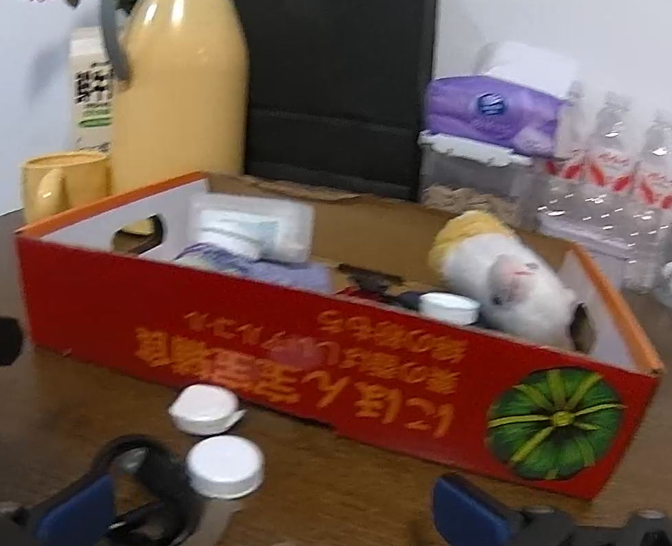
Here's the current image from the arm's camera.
Comparing the surface at 239,317 with the surface at 546,11, the object at greater depth is the surface at 546,11.
The surface at 428,305 is at a depth of 26.5 centimetres.
Measured from the camera, the surface at 192,351 is 23.3 centimetres away.
Measured in 3D, the distance from the surface at 239,317 to the surface at 103,380 is 9.1 centimetres.
